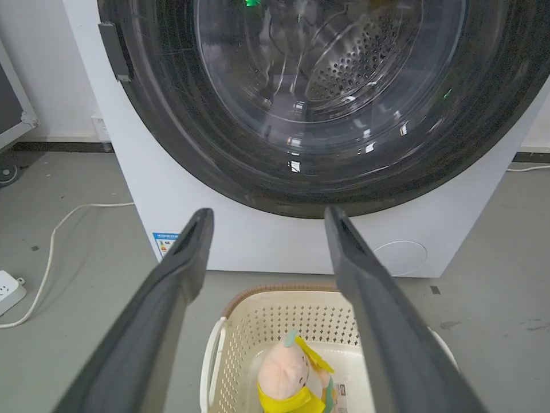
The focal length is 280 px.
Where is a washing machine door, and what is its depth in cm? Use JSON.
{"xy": [348, 109], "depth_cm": 41.1}
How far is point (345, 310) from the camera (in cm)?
45.6
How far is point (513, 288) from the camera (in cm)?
60.3
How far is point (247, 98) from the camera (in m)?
0.401
